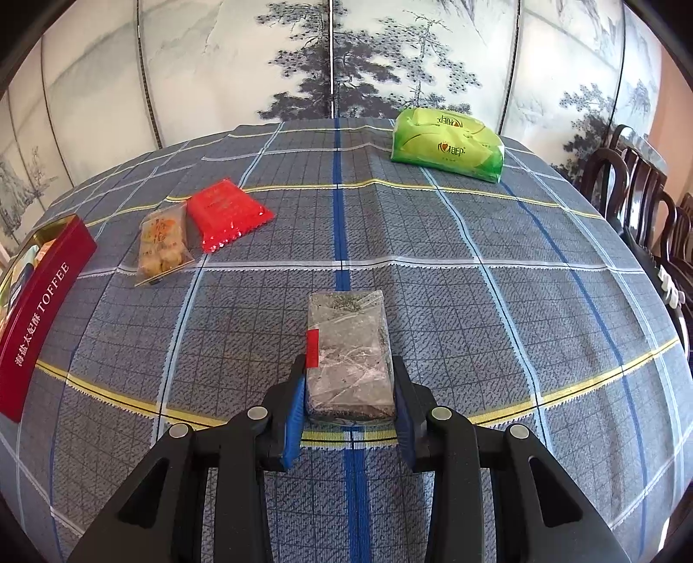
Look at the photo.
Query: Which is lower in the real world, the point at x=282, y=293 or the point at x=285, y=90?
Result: The point at x=282, y=293 is lower.
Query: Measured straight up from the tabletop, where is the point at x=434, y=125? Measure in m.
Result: It's 0.052 metres up.
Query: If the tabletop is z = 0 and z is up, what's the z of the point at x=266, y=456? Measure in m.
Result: It's 0.045 metres up.
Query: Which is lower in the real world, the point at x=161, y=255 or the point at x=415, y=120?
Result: It's the point at x=161, y=255.
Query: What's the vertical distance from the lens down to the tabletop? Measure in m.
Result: It's 0.125 metres up.
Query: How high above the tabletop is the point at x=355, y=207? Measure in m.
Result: It's 0.000 metres up.
